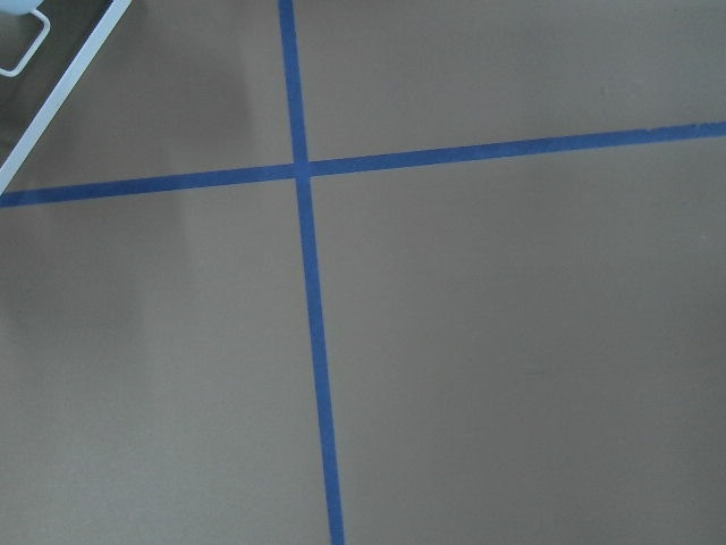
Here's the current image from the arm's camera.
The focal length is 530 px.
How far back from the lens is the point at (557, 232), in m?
0.354 meters

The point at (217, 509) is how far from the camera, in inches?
14.3 inches

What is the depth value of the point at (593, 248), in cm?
35.5 centimeters

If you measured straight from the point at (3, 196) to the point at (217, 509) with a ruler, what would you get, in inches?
10.0 inches

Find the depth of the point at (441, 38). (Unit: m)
0.347 meters

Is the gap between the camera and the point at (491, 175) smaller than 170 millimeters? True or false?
false

